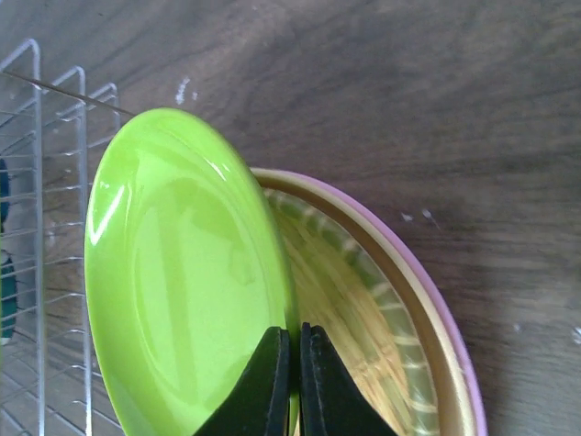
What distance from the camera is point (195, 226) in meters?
0.150

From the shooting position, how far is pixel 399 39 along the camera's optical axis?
15.5cm

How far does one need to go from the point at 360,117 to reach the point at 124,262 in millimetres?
140

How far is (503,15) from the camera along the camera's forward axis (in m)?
0.131

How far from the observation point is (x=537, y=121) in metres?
0.125

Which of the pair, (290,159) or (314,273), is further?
(290,159)

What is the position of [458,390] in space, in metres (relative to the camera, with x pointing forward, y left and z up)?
(0.112, -0.053, -0.054)

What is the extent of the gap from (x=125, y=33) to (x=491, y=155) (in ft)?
1.015

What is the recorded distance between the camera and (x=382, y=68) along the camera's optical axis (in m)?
0.161

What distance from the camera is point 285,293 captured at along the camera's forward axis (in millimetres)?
92

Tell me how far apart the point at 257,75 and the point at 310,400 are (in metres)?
0.188

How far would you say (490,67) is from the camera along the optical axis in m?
0.134

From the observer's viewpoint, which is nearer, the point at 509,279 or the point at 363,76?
the point at 509,279

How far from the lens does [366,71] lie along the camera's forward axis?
165 mm

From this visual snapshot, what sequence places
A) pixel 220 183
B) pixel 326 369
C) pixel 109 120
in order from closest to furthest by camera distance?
1. pixel 326 369
2. pixel 220 183
3. pixel 109 120

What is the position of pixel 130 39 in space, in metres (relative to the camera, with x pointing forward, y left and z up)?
(0.300, 0.135, 0.151)

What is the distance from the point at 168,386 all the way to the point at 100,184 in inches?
4.07

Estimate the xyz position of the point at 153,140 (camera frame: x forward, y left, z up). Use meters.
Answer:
(0.148, 0.057, 0.032)

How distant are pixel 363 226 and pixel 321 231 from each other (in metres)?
0.017

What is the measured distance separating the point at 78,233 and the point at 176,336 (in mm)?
263

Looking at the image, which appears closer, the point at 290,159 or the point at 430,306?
the point at 430,306

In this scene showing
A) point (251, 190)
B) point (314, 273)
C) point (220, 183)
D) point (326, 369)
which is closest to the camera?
point (326, 369)

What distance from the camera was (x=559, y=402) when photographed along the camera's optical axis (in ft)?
0.398
